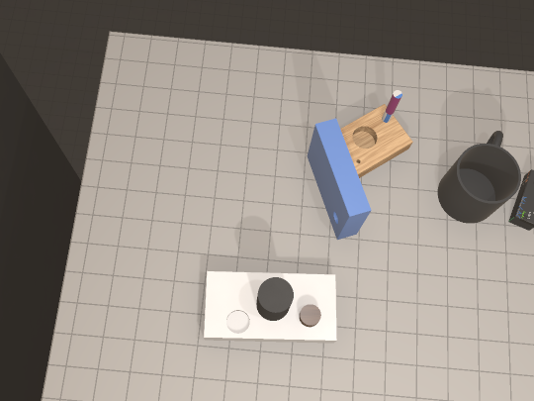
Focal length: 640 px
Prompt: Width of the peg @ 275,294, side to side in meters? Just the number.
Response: 0.039

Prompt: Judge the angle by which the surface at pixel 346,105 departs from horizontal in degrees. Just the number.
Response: 0

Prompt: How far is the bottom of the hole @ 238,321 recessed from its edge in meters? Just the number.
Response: 0.005

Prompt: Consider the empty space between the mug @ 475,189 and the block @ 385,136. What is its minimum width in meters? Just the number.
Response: 0.058

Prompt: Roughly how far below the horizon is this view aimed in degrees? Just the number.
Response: 70

